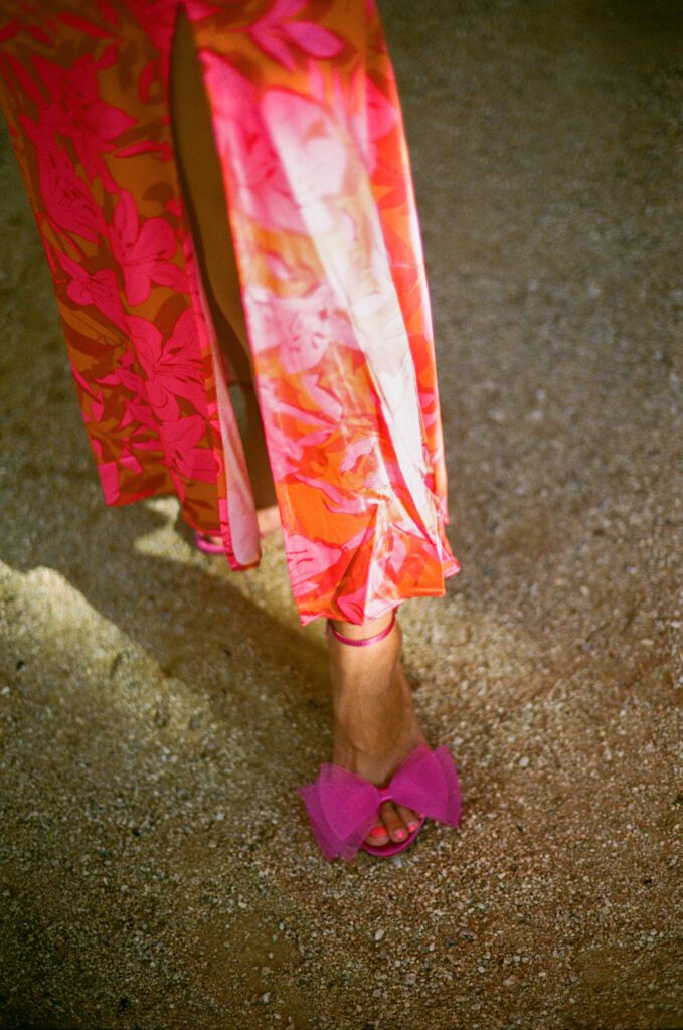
the spot at pixel (545, 486) or the spot at pixel (104, 853) farther away:
The spot at pixel (545, 486).
farther object (the pink sandal near (363, 799) | the spot at pixel (345, 79)):
The pink sandal near (363, 799).
the spot at pixel (578, 562) range from camera:
4.7 ft.
the spot at pixel (578, 562) distance from the pink sandal near (363, 799):
1.3 ft.
the spot at pixel (104, 853) distance from the spot at pixel (545, 486):
2.2 ft.
